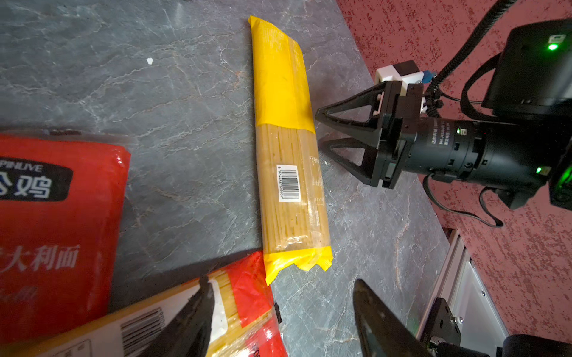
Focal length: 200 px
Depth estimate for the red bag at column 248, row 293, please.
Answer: 16.4 cm.
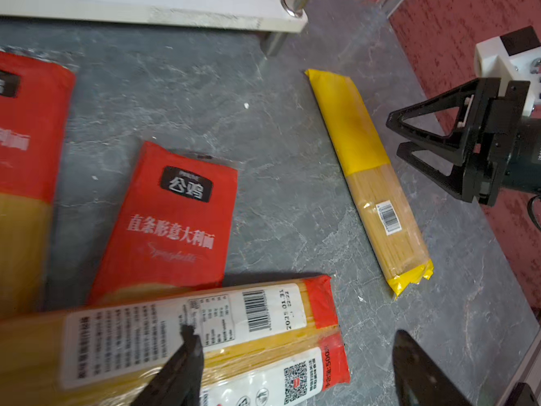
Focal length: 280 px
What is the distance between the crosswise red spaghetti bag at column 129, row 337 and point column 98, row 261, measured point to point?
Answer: 7.5 cm.
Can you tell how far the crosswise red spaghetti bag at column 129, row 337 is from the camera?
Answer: 16.6 cm.
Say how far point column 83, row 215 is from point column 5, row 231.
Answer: 4.6 cm.
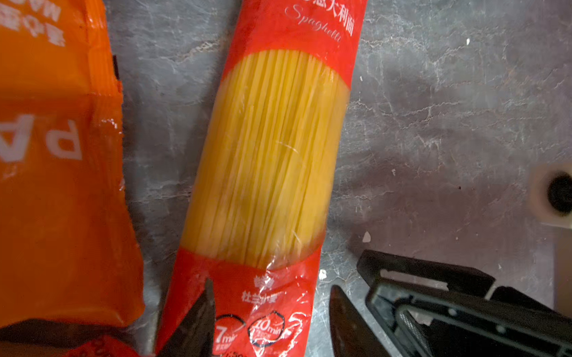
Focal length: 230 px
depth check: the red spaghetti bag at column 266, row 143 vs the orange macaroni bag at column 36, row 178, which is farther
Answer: The red spaghetti bag.
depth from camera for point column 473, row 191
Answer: 26.7 cm.
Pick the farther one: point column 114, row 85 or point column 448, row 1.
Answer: Point column 448, row 1.
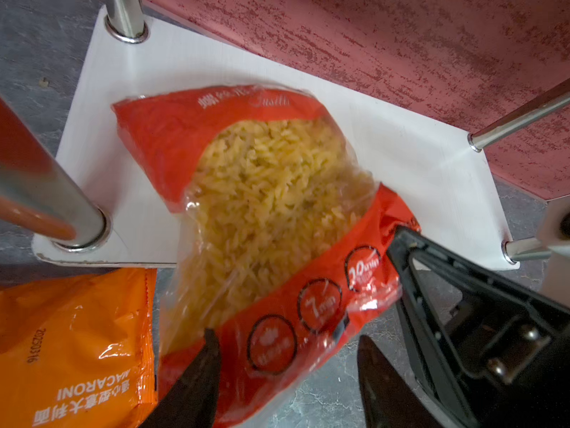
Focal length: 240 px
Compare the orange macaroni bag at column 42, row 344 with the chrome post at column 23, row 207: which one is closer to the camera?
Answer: The chrome post.
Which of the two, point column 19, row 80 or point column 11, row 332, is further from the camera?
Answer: Point column 19, row 80.
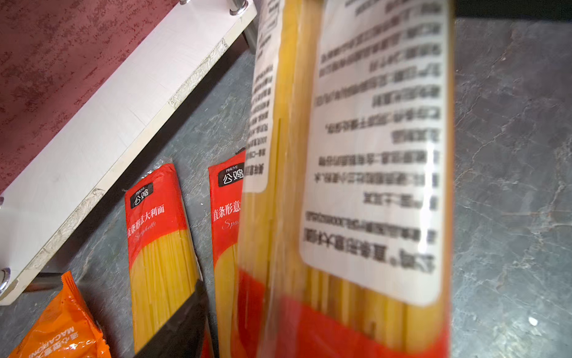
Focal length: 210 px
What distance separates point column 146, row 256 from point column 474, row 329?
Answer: 31.0 cm.
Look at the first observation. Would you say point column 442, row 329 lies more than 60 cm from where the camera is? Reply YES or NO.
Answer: NO.
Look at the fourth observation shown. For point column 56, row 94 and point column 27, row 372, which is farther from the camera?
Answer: Point column 56, row 94.
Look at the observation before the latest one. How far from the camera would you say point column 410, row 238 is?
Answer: 12.8 cm.
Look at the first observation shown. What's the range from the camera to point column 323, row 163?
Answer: 29.3 cm.
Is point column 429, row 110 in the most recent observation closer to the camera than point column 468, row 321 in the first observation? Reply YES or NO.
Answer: YES.
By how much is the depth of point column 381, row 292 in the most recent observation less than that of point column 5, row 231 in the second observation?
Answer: 13.6 cm.
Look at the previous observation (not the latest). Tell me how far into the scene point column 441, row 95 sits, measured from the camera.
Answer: 37.7 cm.
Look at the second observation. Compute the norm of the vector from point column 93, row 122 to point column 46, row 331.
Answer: 16.1 cm.
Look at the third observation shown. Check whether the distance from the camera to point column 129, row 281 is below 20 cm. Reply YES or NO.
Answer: YES.
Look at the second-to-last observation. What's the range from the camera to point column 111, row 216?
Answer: 15.5 cm.
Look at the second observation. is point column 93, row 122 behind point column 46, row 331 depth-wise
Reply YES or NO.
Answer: YES.
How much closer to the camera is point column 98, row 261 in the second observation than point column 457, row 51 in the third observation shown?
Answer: 3.5 cm.
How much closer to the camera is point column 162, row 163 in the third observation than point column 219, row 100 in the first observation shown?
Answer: 10.2 cm.
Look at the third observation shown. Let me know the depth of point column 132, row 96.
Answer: 11.6 cm.
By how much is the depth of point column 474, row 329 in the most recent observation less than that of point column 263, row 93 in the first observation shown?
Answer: 8.7 cm.
